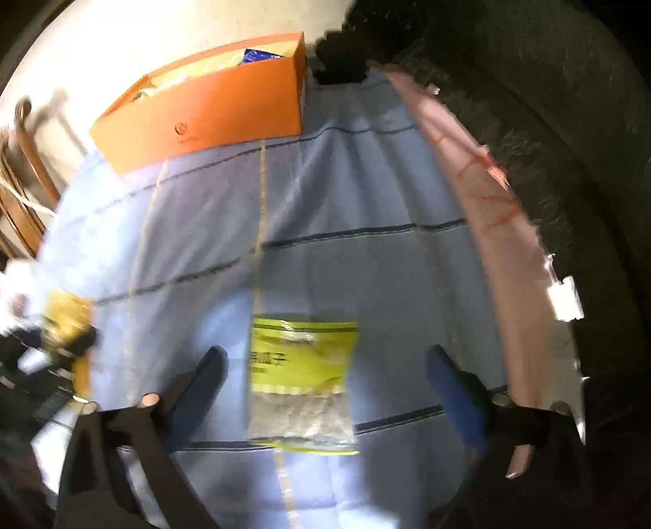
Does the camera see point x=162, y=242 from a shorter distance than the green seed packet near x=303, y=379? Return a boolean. false
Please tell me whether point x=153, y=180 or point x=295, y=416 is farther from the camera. point x=153, y=180
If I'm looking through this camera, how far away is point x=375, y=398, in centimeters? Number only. 16.7
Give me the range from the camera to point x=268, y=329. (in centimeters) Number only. 19.1
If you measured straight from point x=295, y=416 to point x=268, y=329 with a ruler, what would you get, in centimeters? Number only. 7.1
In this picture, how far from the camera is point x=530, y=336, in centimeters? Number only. 18.2
